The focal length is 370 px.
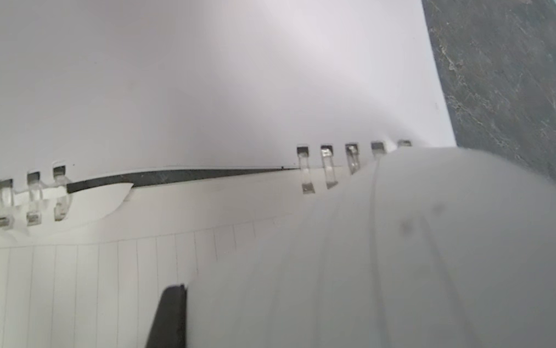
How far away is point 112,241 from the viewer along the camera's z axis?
0.118 meters

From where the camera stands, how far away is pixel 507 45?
1.312 ft

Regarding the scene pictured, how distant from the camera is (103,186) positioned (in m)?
0.116

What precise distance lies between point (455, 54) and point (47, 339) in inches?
13.73

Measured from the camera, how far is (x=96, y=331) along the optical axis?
0.384ft

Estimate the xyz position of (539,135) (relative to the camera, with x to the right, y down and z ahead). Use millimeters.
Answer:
(218, -37, 387)

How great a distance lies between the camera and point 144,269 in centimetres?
11.9

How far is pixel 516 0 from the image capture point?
0.433 m

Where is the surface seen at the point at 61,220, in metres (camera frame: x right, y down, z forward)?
(-0.073, 0.016, 0.115)

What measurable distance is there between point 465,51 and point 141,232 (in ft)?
1.089

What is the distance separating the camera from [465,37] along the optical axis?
361 mm

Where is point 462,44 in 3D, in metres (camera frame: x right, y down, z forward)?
(0.154, -0.107, 0.355)

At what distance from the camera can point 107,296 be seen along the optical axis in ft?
0.387

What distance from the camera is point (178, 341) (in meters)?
0.078
